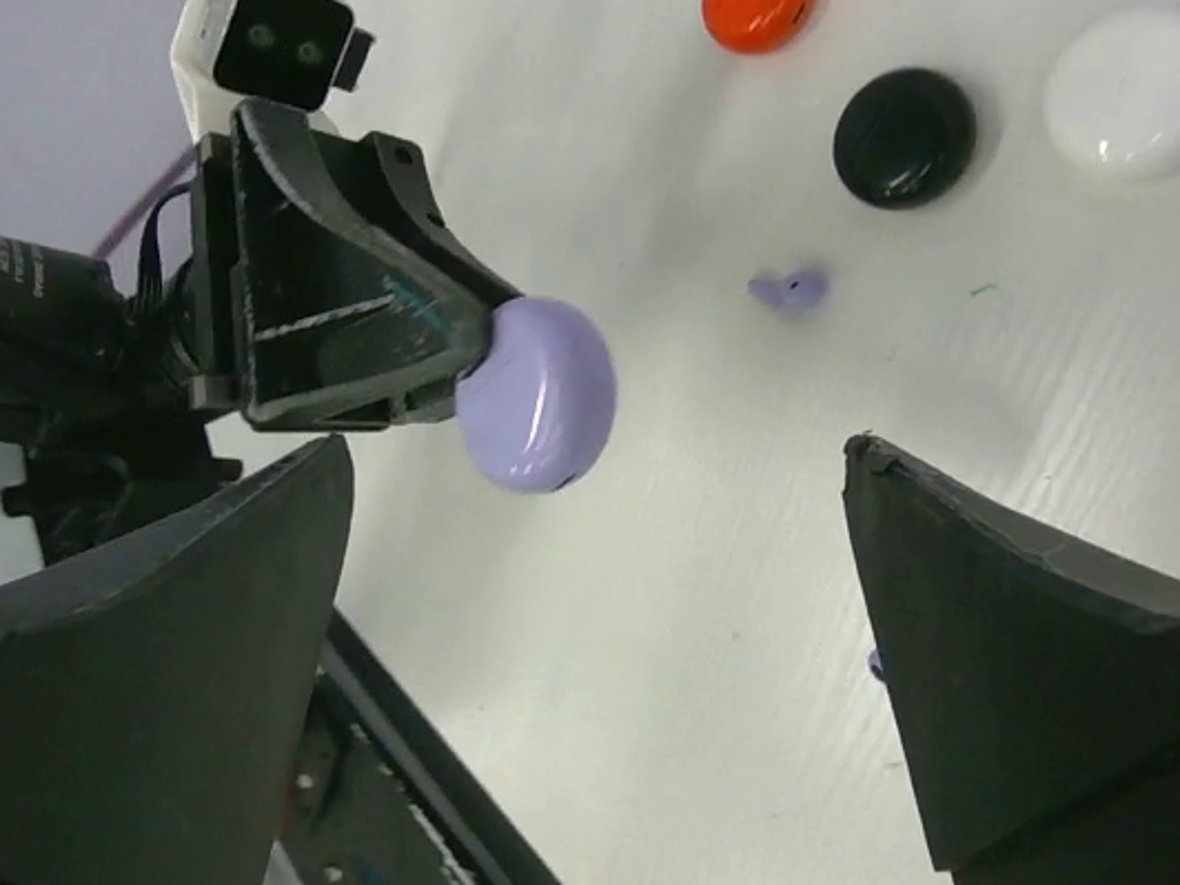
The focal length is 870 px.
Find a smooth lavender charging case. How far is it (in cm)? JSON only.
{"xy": [535, 409], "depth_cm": 20.2}
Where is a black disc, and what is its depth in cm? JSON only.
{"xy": [906, 136], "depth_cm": 28.9}
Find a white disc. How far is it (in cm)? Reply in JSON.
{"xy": [1143, 87], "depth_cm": 24.0}
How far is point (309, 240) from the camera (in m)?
0.254
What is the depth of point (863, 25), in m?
0.326
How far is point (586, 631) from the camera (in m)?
0.393
